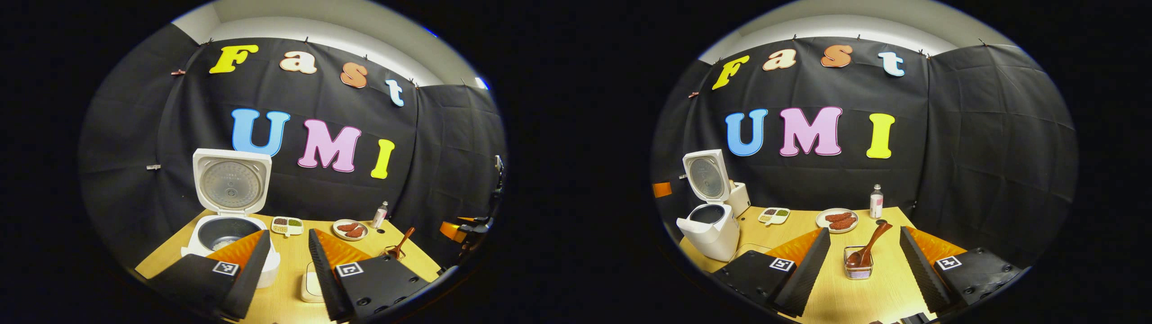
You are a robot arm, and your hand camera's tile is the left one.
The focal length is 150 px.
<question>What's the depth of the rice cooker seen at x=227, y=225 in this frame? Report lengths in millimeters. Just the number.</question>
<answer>430</answer>
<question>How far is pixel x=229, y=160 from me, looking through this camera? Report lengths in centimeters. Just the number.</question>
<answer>39.5</answer>
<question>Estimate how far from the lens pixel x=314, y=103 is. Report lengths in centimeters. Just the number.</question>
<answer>70.5</answer>
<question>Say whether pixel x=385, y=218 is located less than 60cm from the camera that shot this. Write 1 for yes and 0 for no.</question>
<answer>0</answer>
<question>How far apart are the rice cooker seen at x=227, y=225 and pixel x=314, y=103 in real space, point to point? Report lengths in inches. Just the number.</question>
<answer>30.0</answer>
